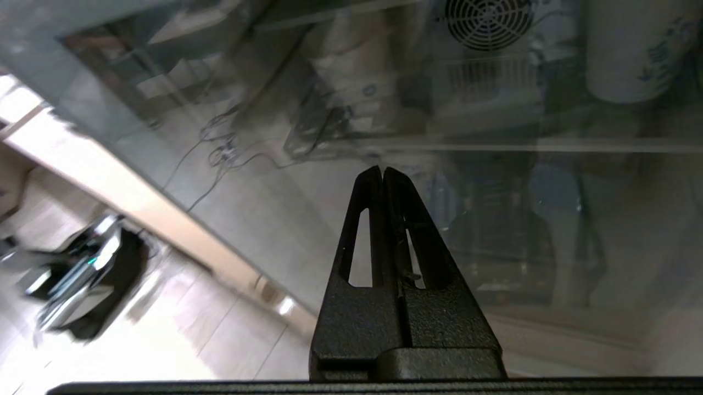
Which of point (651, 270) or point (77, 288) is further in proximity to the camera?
point (77, 288)

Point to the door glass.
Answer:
(550,231)

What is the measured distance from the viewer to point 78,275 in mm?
1460

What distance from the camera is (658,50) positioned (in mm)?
227

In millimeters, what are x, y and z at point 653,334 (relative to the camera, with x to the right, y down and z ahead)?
(246, 109, 292)

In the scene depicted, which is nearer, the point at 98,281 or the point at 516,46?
the point at 516,46

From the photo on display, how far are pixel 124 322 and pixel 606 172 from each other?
6.187ft

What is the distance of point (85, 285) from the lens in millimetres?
1464

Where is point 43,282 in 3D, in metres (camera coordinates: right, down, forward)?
(-1.245, 0.332, 1.453)

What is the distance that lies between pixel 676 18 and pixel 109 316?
200.2 cm

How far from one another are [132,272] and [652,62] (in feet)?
6.244

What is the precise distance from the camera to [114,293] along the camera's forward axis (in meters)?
1.612

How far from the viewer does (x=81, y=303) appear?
1459mm

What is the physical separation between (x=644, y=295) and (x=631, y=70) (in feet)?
0.621

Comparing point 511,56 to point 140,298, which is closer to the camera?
point 511,56

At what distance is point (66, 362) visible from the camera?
1.568 metres

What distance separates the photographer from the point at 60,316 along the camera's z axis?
4.616ft

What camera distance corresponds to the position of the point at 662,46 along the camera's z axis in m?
0.225
